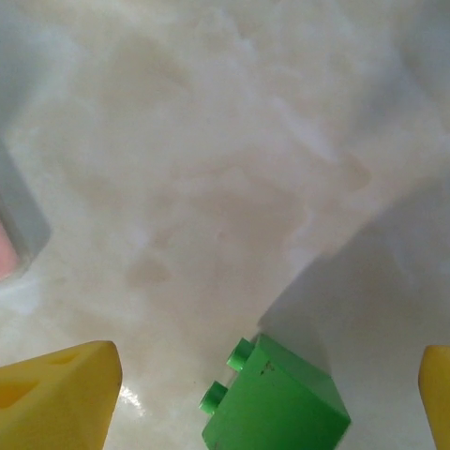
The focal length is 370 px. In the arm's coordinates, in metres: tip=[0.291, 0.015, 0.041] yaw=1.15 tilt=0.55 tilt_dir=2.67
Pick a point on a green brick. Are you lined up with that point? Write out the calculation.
Green brick: pixel (277, 405)
Going straight down, the gripper lands at: (268, 354)
Error right in the picture ≈ 0.002 m
Error up in the picture ≈ -0.011 m
Picture right, in the arm's axes = (cos(yaw), sin(yaw)) = (cos(1.15), sin(1.15)) = (0.408, 0.913)
Picture up, in the arm's axes = (-sin(yaw), cos(yaw)) = (-0.913, 0.408)
Move = error right * picture right + error up * picture up = 0.002 * (0.408, 0.913) + (-0.011) * (-0.913, 0.408) = (0.011, -0.003) m
Target = tip + move = (0.291, 0.015) + (0.011, -0.003) = (0.302, 0.012) m
Distance to move = sqrt(0.011^2 + (-0.003)^2) = 0.011 m
Lined up (within 0.02 m)? 0.011 < 0.02, so yes
